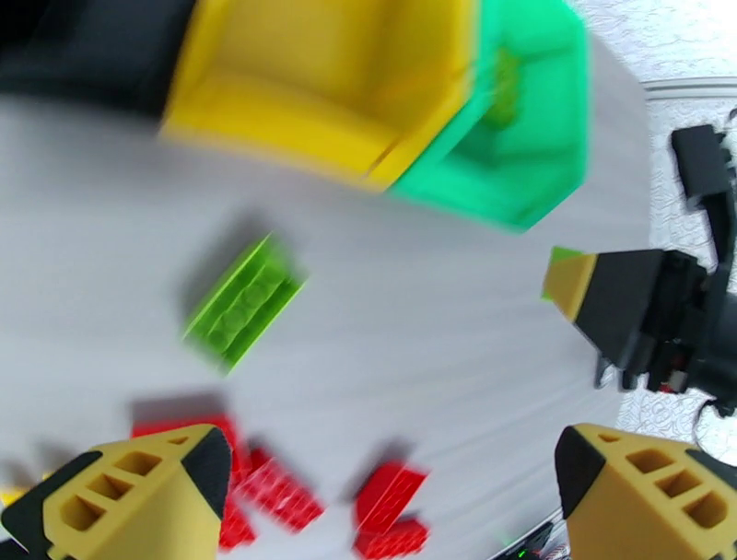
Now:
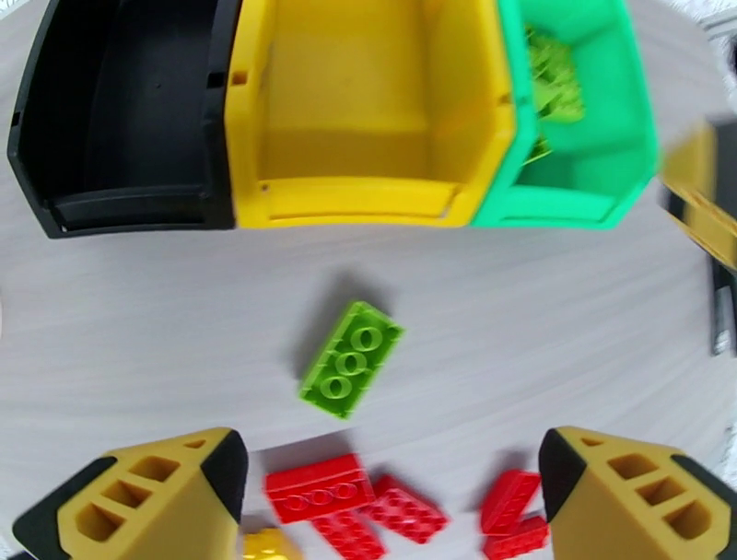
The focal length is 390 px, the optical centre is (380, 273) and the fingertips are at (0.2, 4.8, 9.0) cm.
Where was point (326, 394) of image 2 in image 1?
[209, 341]
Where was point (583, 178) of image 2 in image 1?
[505, 179]
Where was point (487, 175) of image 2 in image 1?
[423, 141]
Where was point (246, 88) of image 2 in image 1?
out of view
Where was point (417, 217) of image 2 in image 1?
[344, 166]
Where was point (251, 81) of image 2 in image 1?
out of view
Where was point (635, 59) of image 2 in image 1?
[581, 84]
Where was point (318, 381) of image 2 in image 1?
[205, 325]
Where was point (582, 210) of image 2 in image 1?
[501, 205]
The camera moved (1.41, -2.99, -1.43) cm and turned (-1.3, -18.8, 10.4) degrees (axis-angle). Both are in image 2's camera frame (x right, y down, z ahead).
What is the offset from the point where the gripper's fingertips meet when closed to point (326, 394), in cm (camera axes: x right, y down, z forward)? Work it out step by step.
Match in image 1: (209, 341)
Lens distortion: small
Without the rotation = (209, 341) rotated by (1.3, 18.8, -10.4) degrees = (359, 343)
Disparity in y = 343 - 394 = -51 px
Pixels from centre = 343 - 273 = 70 px
Depth = (focal length * move down - pixels from centre * move ahead) / disparity = (390 * (-2.99) - 70 * (-1.43)) / (-51) = (-1166.1 - (-100.1)) / (-51) = -1066 / (-51) = 20.9 cm
Right of the camera ~ -3.1 cm
Down from the camera ~ 6.8 cm
Offset = (right, down, depth) - fingertips = (-3.1, 6.8, 20.9) - (0.2, 4.8, 9.0) = (-3.3, 2.0, 11.9) cm
Would closing now pinch that exact spot? no
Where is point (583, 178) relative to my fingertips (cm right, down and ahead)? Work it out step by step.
Match in image 1: (505, 179)
Lens distortion: too large to triangulate
Estimated depth ~ 24.8 cm
Right of the camera ~ 14.9 cm
Down from the camera ~ -6.9 cm
Offset = (right, down, depth) - fingertips = (14.9, -6.9, 24.8) - (0.2, 4.8, 9.0) = (14.7, -11.7, 15.8) cm
Would closing now pinch that exact spot? no
